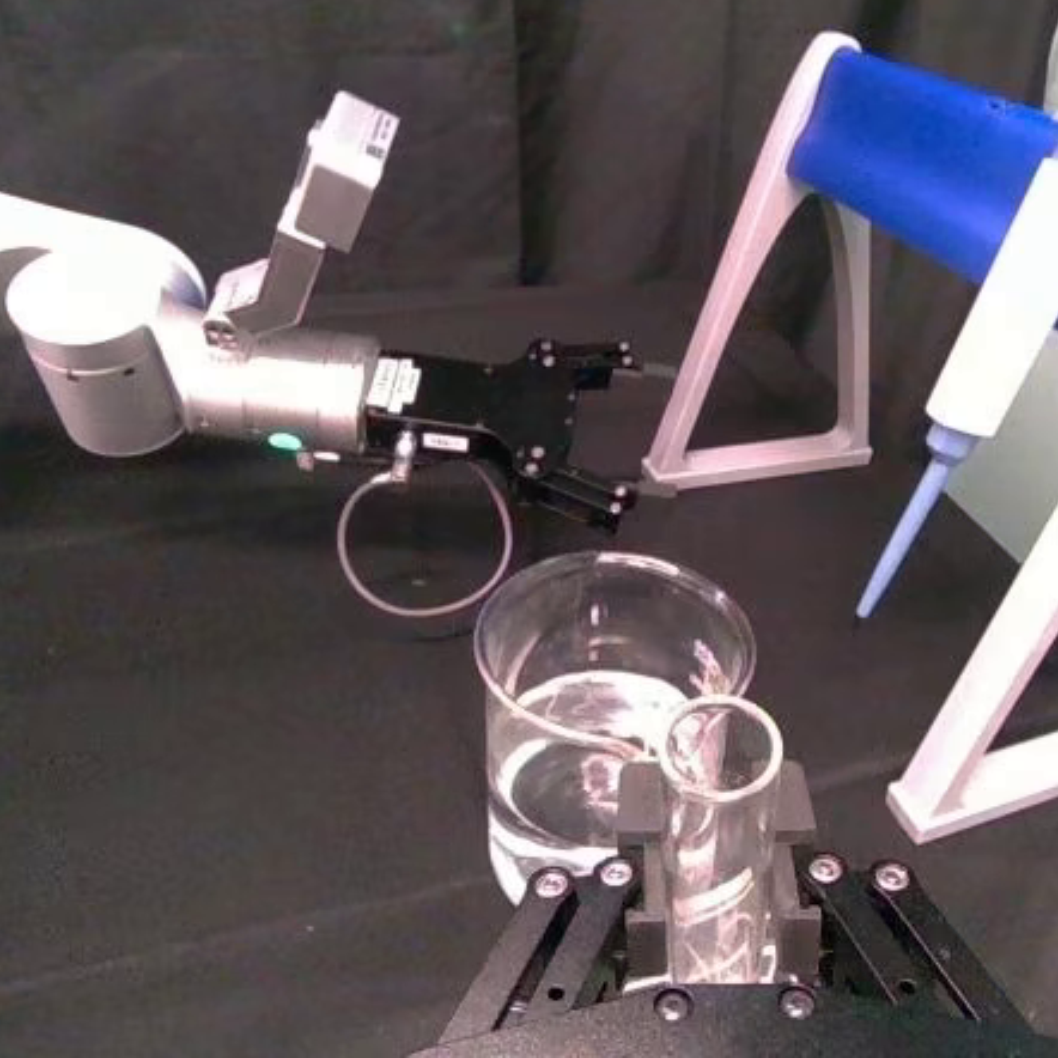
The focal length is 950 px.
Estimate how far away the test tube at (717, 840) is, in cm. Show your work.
True span ≈ 1.6 cm
Opposite edges: (664, 840), (774, 840)
Span in the image = 774 - 664 = 110 px
Depth = focal length · true span / span in the image = 950 · 1.6 / 110 = 13.8 cm
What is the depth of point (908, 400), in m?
1.06
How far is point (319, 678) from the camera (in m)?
0.45
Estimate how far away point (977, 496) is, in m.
1.07
